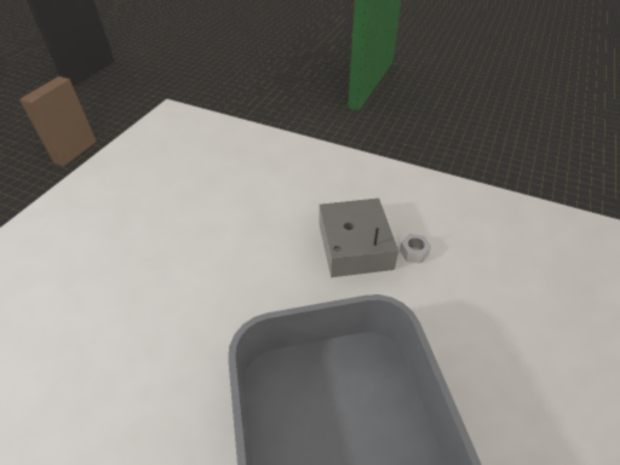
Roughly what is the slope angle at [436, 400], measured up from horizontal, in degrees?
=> Approximately 90 deg
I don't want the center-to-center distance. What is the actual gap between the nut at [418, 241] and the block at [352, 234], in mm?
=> Approximately 17 mm
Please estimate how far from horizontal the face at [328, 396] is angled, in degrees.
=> Approximately 0 deg
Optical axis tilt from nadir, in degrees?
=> Approximately 43 deg
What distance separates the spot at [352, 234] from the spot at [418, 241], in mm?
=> Approximately 107 mm
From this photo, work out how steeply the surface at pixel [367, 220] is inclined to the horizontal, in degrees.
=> Approximately 0 deg
